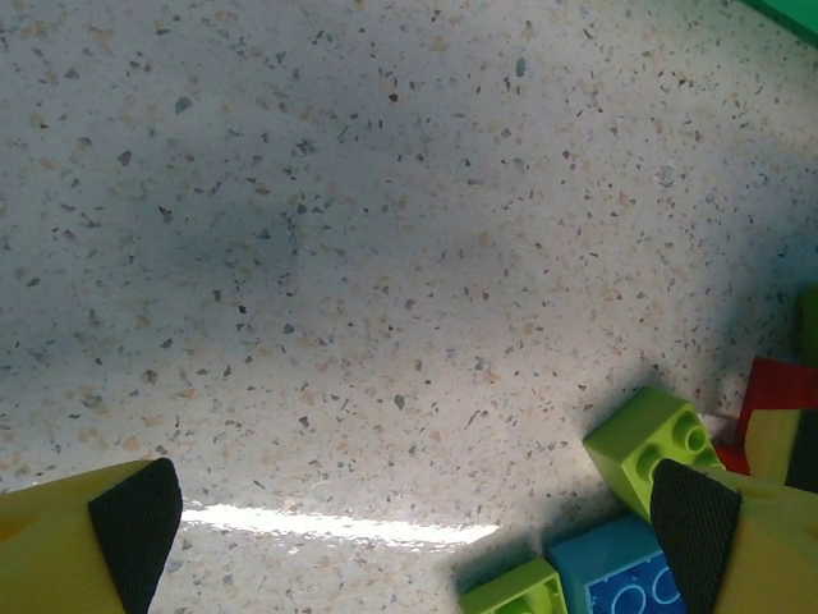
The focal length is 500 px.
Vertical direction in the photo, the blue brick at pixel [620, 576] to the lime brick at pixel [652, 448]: up.
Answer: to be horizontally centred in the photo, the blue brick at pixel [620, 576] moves left.
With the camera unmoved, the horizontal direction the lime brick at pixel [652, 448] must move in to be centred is left.
